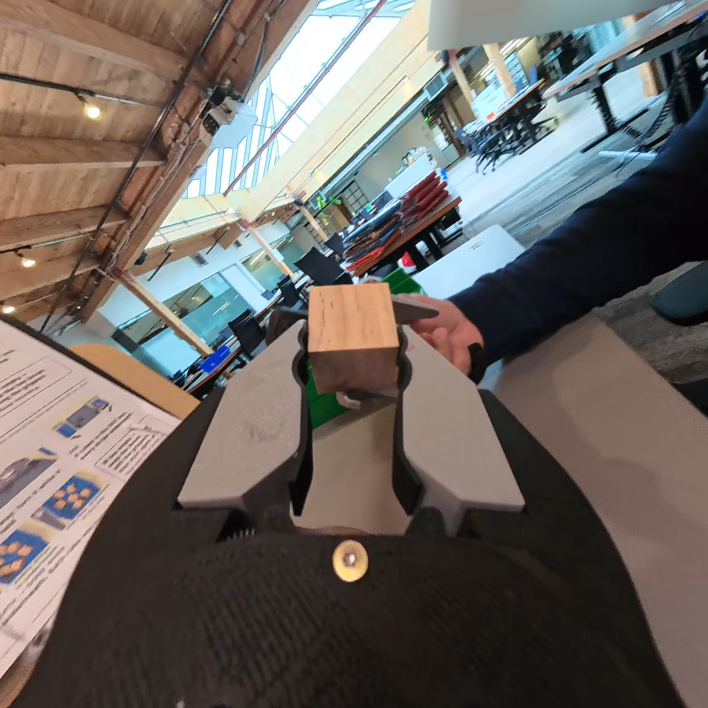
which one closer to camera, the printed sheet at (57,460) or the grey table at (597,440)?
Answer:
the grey table
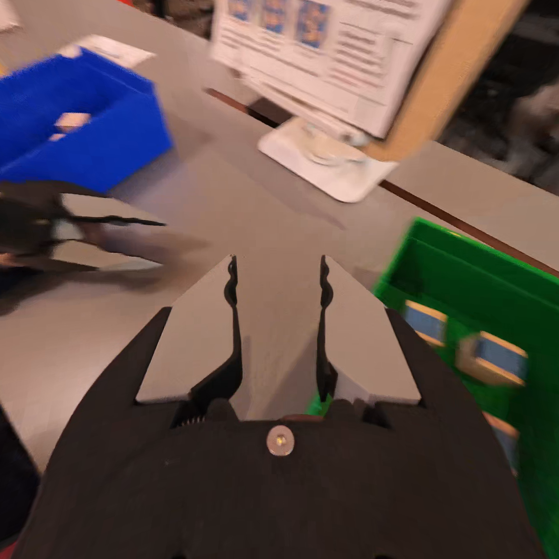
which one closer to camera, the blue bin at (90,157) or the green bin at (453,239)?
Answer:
the green bin
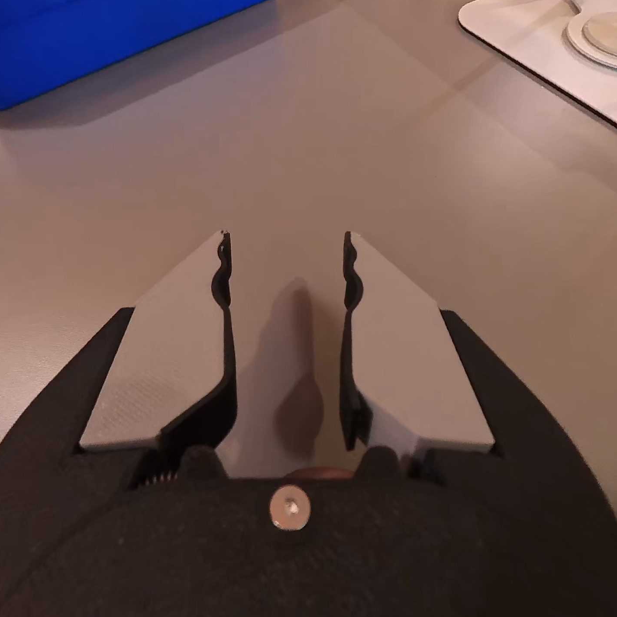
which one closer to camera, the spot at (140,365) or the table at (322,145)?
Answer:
the spot at (140,365)
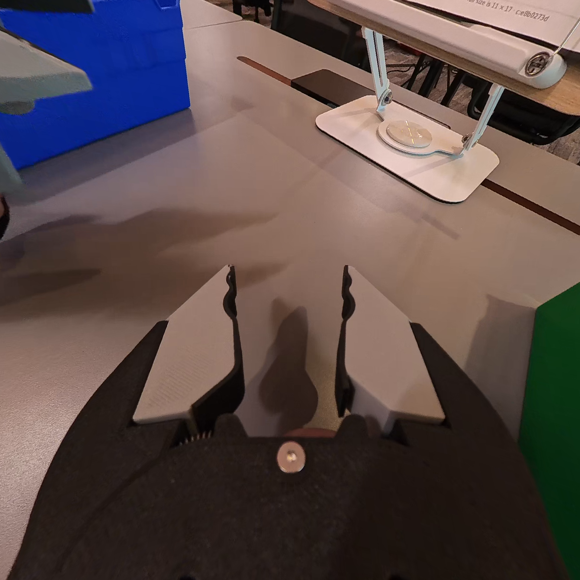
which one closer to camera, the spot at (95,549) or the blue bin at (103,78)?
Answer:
the spot at (95,549)
